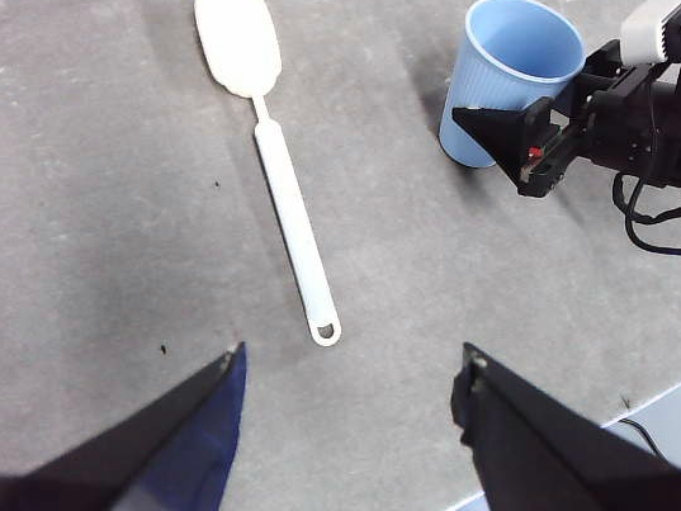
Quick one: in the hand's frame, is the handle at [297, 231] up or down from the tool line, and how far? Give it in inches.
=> The up/down move of the end effector in its own frame that lines it up with the handle at [297, 231] is 2.2 in down.
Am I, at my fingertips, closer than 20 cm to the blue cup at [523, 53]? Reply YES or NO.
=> NO.
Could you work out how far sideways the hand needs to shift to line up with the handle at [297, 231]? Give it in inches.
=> The lateral shift required before the jaws line up with the handle at [297, 231] is 1.5 in left.
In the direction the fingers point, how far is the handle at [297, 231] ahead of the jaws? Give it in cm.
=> To be level with the handle at [297, 231], the gripper must still advance 25.8 cm.
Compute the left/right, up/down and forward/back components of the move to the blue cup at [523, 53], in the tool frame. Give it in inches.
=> Measured from the fingertips in gripper coordinates, the blue cup at [523, 53] lies 4.9 in right, 2.2 in up and 12.9 in forward.
